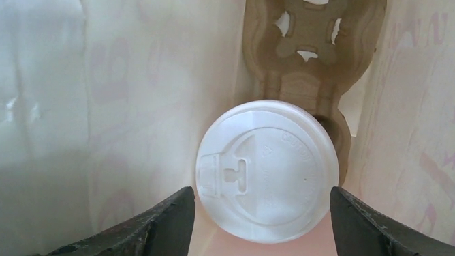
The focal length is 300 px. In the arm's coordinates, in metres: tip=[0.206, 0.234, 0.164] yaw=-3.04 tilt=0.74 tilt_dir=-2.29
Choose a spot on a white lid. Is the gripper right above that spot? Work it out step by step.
White lid: at (267, 164)
Where the gripper would land: (247, 182)
Error right in the picture ≈ 0.011 m
Error up in the picture ≈ 0.009 m
Picture right, in the arm's axes = (cos(yaw), sin(yaw)) = (cos(-3.04), sin(-3.04)) = (-0.995, -0.101)
Picture up, in the arm's axes = (-sin(yaw), cos(yaw)) = (0.101, -0.995)
Move = error right · picture right + error up · picture up = 0.011 · (-0.995, -0.101) + 0.009 · (0.101, -0.995) = (-0.010, -0.010) m
Goal = tip + move = (0.206, 0.234) + (-0.010, -0.010) = (0.196, 0.224) m
Length of the move = √((-0.010)² + (-0.010)²) = 0.014 m
Lined up (within 0.02 m)? 0.014 < 0.02, so yes
